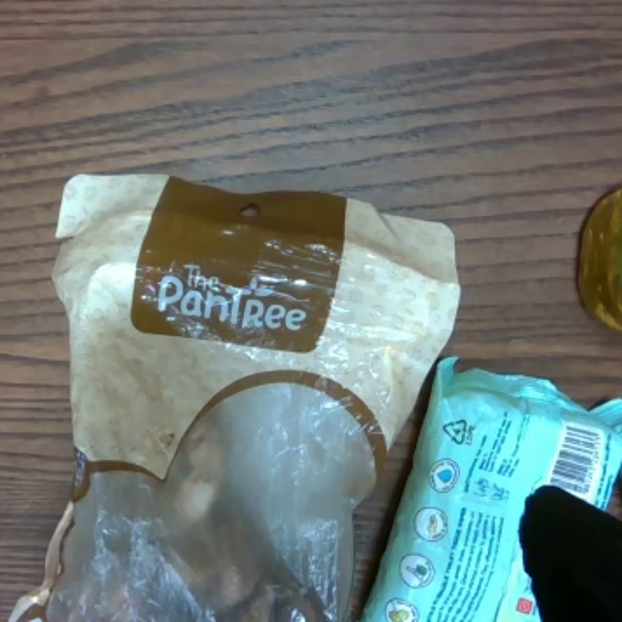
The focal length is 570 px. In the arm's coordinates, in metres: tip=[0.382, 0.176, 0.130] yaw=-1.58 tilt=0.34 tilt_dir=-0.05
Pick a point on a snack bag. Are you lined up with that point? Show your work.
Snack bag: at (260, 305)
Spot straight below the gripper: (250, 374)
Gap right in the image: about 0.004 m
Gap up in the image: about 0.026 m
Image right, in the arm's axes = (cos(yaw), sin(yaw)) = (cos(-1.58), sin(-1.58)) = (-0.009, -1.000)
Image up, in the arm's axes = (-sin(yaw), cos(yaw)) = (1.000, -0.009)
Move = gap right * image right + gap up * image up = 0.004 * (-0.009, -1.000) + 0.026 * (1.000, -0.009) = (0.026, -0.004) m
Goal = tip + move = (0.382, 0.176) + (0.026, -0.004) = (0.408, 0.172) m
Distance to move = sqrt(0.026^2 + (-0.004)^2) = 0.026 m
Lined up (within 0.02 m)? 0.026 >= 0.02, so no
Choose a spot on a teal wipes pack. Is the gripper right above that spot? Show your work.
Teal wipes pack: at (511, 439)
Spot straight below the gripper: (250, 374)
Gap right in the image: about 0.098 m
Gap up in the image: about -0.025 m
Image right, in the arm's axes = (cos(yaw), sin(yaw)) = (cos(-1.58), sin(-1.58)) = (-0.009, -1.000)
Image up, in the arm's axes = (-sin(yaw), cos(yaw)) = (1.000, -0.009)
Move = gap right * image right + gap up * image up = 0.098 * (-0.009, -1.000) + (-0.025) * (1.000, -0.009) = (-0.026, -0.098) m
Goal = tip + move = (0.382, 0.176) + (-0.026, -0.098) = (0.356, 0.078) m
Distance to move = sqrt((-0.026)^2 + (-0.098)^2) = 0.101 m
Lined up (within 0.02 m)? 0.101 >= 0.02, so no
